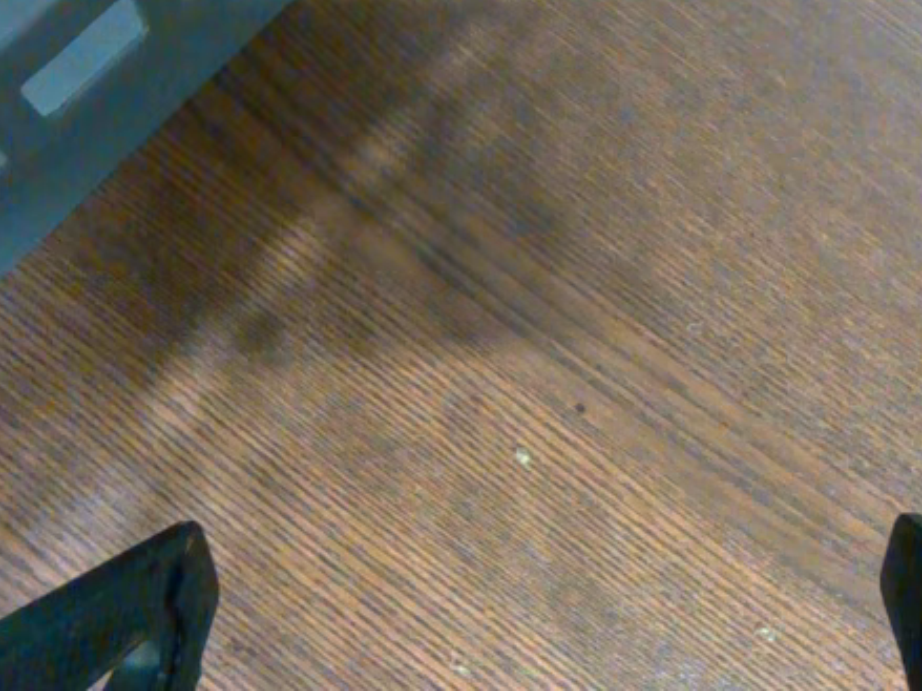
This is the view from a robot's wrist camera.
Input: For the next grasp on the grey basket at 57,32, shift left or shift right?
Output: My answer: left.
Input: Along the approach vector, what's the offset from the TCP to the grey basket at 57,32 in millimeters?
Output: About 58mm along the axis.
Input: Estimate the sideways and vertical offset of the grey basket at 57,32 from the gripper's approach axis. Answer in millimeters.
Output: It's 87mm left and 65mm up.
